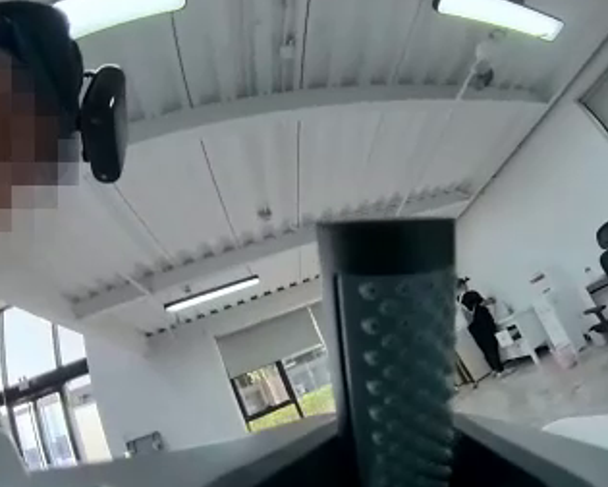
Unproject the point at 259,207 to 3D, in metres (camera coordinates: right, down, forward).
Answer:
(-0.442, -0.351, 3.004)

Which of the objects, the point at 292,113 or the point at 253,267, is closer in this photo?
the point at 292,113

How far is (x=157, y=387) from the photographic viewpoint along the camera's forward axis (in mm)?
4438

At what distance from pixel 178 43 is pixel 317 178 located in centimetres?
169.9

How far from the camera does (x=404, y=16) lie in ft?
5.111

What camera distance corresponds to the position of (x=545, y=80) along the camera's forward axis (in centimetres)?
215.4

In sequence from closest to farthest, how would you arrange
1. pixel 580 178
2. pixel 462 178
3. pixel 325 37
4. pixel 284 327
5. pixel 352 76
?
pixel 325 37
pixel 352 76
pixel 580 178
pixel 462 178
pixel 284 327

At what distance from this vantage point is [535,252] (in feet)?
9.741

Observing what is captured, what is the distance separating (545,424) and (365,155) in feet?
9.382

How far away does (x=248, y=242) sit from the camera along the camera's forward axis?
3492 millimetres

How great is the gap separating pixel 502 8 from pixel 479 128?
1.684 m

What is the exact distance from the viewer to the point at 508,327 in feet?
10.616

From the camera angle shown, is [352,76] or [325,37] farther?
[352,76]

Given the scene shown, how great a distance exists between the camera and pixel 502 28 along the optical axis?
4.862ft

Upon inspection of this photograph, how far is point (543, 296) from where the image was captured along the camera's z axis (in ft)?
8.513

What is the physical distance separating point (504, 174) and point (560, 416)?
3123mm

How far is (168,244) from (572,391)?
13.231ft

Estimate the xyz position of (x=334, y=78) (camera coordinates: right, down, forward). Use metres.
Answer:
(0.156, -1.141, 1.919)

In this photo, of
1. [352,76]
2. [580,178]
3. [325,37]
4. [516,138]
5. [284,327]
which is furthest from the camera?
[284,327]

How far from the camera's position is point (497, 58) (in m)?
1.919

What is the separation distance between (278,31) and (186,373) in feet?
15.416

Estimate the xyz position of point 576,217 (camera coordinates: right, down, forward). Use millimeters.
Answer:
(2993, -385, 2329)

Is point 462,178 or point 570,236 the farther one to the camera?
point 462,178
